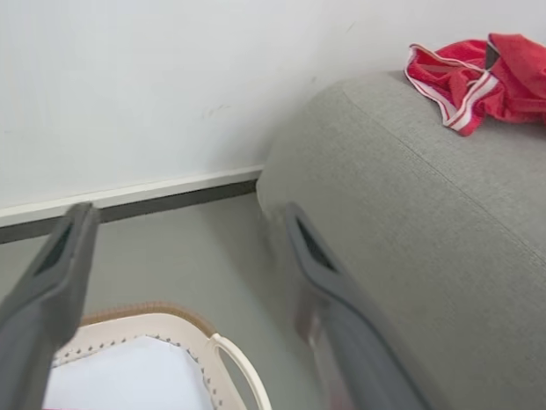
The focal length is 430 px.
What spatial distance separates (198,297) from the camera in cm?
66.9

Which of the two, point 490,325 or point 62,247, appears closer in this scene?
point 62,247

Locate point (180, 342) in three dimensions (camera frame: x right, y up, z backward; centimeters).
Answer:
(-10.5, -15.8, -48.8)

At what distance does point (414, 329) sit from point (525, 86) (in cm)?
29.2

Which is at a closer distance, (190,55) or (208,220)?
(190,55)

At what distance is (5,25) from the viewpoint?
39.8 cm

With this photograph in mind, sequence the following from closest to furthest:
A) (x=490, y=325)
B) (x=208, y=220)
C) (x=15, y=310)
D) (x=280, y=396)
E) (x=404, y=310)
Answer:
(x=15, y=310), (x=490, y=325), (x=404, y=310), (x=280, y=396), (x=208, y=220)

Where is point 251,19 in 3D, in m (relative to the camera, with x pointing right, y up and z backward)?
(-0.029, 0.260, -0.596)

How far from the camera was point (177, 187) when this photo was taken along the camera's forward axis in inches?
28.97

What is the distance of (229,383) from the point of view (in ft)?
1.475

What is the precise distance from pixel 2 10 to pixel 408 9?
2.145 feet

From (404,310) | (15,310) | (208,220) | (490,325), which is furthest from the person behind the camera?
(208,220)

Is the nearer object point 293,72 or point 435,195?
point 435,195

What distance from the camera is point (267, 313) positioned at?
0.699 m

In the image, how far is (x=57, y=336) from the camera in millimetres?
79

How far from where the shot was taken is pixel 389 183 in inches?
20.94

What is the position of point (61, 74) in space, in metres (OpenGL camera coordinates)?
(-0.255, 0.160, -0.476)

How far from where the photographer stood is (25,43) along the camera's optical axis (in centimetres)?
42.5

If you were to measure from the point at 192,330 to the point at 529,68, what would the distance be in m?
0.456

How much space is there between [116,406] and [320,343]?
1.422ft

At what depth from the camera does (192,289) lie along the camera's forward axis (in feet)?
2.212

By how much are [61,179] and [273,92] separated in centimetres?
37.3

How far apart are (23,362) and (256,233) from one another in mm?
749
